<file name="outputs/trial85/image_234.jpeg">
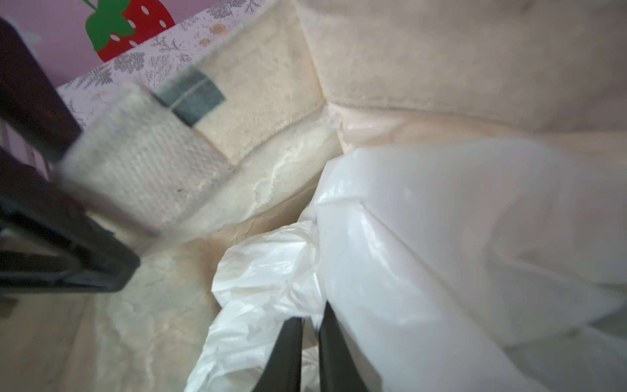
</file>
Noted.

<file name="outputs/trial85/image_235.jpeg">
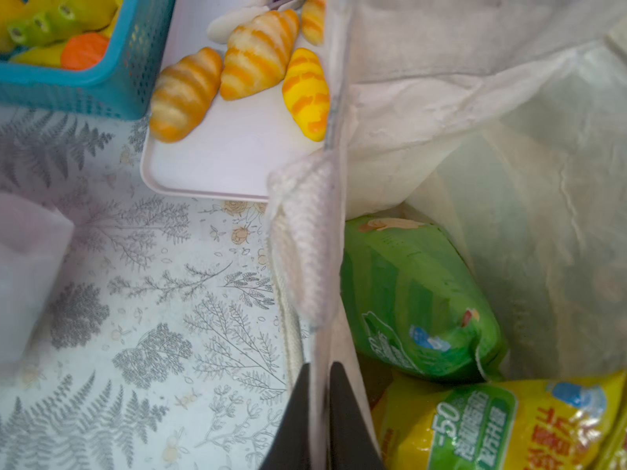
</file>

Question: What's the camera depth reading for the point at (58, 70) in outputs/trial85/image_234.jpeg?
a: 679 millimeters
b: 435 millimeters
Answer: b

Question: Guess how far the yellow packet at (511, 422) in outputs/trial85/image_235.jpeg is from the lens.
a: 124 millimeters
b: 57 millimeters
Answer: a

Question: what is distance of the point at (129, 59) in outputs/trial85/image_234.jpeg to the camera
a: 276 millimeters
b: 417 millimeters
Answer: b

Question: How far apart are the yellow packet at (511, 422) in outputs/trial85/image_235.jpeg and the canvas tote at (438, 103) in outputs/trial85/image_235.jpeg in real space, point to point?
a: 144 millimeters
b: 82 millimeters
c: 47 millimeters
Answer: a

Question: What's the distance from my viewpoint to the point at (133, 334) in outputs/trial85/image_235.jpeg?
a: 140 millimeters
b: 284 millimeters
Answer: b

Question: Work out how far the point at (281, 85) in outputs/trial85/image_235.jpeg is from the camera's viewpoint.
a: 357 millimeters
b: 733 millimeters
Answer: a

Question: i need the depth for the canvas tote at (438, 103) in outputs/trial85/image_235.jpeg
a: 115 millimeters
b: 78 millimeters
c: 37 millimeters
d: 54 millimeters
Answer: a

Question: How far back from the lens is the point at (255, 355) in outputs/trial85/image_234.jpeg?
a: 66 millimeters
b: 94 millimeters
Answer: b

